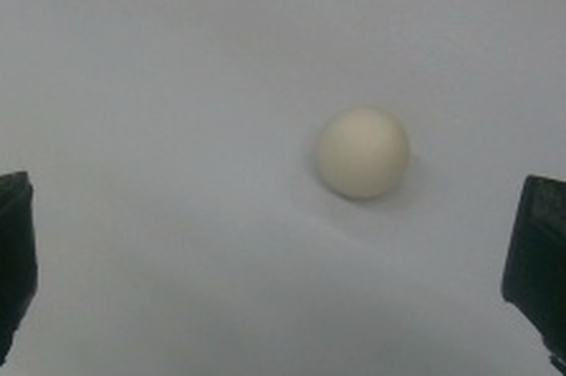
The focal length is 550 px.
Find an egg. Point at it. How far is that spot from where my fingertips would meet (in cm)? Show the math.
Where the fingertips would meet: at (257, 203), depth ~ 11.2 cm
Egg: at (362, 155), depth ~ 22.7 cm
Ahead = object depth - fingertip depth = 22.7 - 11.2 = 11.5 cm
Right of the fingertips ~ 5.3 cm
Down from the fingertips ~ -1.3 cm
Total distance = sqrt(ahead**2 + right**2 + down**2) = sqrt(11.5**2 + 5.3**2 + (-1.3)**2) = 12.7 cm
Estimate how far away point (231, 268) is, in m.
0.236
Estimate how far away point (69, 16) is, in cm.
34.7
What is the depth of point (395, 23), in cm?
33.0
